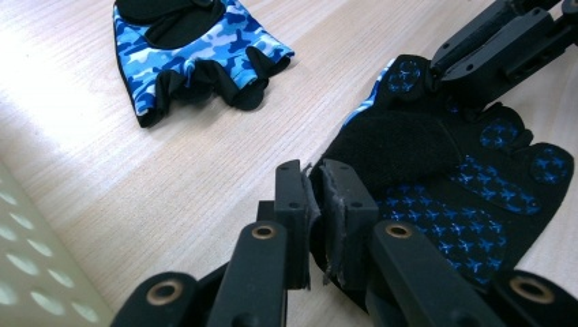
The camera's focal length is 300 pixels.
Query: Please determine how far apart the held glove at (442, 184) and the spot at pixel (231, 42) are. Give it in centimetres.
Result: 13.4
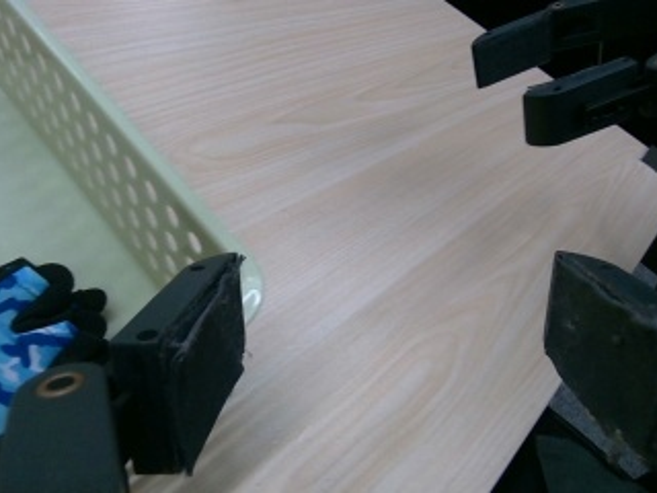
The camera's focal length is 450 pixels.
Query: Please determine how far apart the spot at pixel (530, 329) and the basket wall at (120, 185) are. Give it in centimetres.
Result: 24.4
